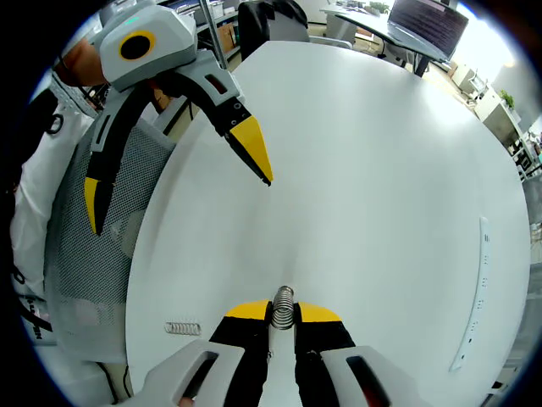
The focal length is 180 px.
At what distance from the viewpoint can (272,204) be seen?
21.0 cm

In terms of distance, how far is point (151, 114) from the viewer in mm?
1164

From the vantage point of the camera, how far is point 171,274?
19.5cm

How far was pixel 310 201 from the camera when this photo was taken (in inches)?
8.20

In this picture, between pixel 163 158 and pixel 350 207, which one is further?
pixel 163 158

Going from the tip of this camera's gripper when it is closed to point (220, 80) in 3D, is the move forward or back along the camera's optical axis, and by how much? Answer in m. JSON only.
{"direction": "back", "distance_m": 0.026}

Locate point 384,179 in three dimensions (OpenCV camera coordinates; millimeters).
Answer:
(142, -51, 210)

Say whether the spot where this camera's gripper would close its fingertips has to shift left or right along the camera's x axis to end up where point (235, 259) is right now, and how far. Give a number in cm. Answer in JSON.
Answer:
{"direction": "left", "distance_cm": 5.3}

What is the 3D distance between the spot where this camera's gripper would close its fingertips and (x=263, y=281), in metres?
0.066

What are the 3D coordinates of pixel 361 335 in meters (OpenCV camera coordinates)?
(0.096, 0.138, 0.161)

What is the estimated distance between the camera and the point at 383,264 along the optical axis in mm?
182

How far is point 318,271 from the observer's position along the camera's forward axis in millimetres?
186

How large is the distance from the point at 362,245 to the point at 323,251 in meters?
0.046

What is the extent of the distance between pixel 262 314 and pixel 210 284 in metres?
0.131

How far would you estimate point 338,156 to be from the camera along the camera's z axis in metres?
0.222

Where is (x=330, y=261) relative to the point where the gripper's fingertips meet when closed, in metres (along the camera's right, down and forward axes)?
(0.053, -0.013, 0.063)

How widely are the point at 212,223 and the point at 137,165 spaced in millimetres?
179

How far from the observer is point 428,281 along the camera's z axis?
168 mm

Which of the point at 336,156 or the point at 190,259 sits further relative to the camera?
the point at 336,156

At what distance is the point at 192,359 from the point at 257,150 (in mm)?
120

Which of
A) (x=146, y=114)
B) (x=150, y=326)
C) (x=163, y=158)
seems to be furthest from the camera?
(x=146, y=114)

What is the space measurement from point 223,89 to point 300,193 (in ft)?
0.469

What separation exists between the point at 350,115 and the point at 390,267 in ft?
0.767

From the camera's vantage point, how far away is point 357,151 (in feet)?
0.732

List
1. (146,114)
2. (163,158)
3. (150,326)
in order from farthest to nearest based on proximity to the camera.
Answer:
(146,114)
(163,158)
(150,326)

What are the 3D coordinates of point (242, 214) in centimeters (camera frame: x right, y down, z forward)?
(-4.3, -0.2, 20.9)

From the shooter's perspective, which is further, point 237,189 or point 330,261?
point 237,189
